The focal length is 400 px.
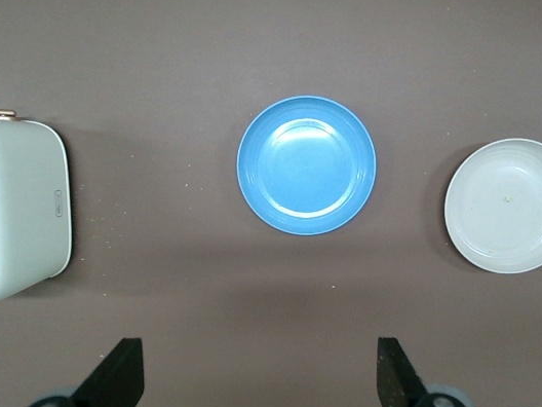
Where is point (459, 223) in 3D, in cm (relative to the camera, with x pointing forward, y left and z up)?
(57.9, -28.0, -3.0)

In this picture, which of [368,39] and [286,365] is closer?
[368,39]

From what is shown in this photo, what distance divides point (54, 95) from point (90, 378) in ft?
1.907

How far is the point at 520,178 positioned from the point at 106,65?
0.635 m

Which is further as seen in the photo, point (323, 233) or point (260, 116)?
point (323, 233)

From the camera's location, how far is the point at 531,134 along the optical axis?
1.871 ft

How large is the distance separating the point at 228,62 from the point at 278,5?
0.108 metres

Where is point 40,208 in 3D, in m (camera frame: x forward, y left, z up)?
(0.528, 0.300, -0.006)

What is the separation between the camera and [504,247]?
1.918ft

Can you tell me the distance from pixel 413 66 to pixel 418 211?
0.214 m

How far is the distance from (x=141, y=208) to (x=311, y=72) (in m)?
0.325

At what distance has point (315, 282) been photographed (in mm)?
611

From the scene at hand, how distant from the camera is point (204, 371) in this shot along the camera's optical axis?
0.636 m

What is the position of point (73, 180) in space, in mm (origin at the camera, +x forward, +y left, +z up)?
(608, 297, 35)

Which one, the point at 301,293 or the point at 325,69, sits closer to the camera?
the point at 325,69

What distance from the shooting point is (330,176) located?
0.583 meters

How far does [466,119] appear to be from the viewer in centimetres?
57.2

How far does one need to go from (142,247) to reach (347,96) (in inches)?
15.10

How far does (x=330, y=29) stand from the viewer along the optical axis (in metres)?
0.567

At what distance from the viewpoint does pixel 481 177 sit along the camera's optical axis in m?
0.574

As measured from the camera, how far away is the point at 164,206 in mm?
607
